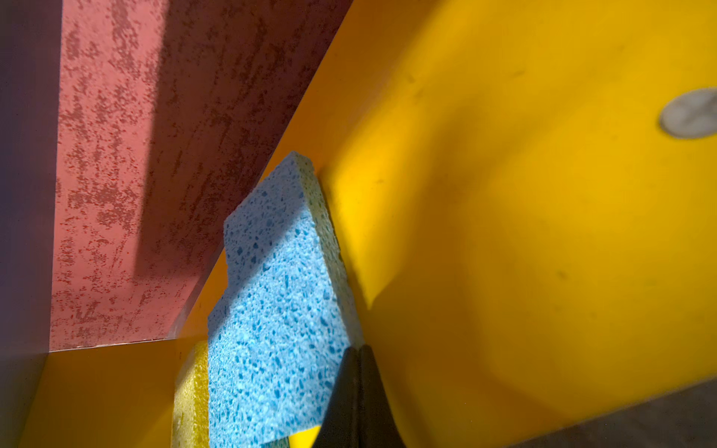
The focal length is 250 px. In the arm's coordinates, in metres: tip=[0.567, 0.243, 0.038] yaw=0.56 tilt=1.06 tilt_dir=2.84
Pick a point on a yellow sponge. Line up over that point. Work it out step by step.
Yellow sponge: at (190, 417)
Going straight down, the gripper lands at: (354, 362)
Offset right in the picture ≈ -0.184 m
Offset up in the picture ≈ -0.068 m
Picture right, in the arm's axes = (cos(yaw), sin(yaw)) = (cos(0.56), sin(0.56)) = (0.847, 0.531)
Picture up, in the arm's axes = (-sin(yaw), cos(yaw)) = (-0.531, 0.847)
Move = offset right × picture right + offset up × picture up = -0.184 × (0.847, 0.531) + (-0.068) × (-0.531, 0.847) = (-0.120, -0.155) m
Target = tip + move = (0.567, 0.243) + (-0.120, -0.155) = (0.447, 0.088) m
Length of the move = √((-0.120)² + (-0.155)²) = 0.196 m
Lined up before the move (within 0.02 m)? 0.196 ≥ 0.02, so no
